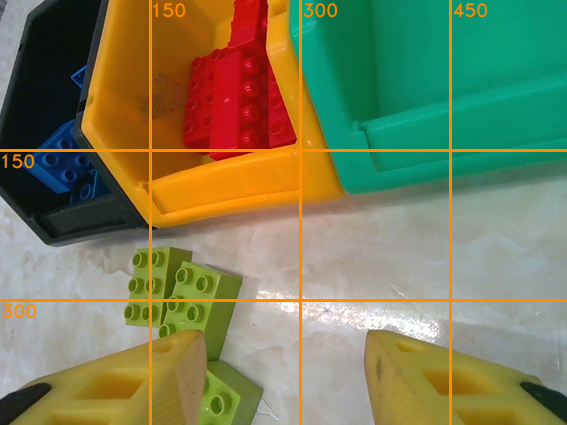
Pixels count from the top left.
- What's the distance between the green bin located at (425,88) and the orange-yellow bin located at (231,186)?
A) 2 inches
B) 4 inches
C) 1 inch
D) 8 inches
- B)
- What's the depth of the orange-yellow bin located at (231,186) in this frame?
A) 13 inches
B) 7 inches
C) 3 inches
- B)
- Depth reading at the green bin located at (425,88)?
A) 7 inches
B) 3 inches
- A)
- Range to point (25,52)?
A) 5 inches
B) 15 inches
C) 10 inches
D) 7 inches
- C)
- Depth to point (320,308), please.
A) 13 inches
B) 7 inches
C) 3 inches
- B)
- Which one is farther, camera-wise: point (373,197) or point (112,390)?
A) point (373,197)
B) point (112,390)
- A)
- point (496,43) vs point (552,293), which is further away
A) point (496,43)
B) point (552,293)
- A)
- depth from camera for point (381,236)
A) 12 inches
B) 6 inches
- B)
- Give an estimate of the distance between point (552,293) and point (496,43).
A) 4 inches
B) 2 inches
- A)
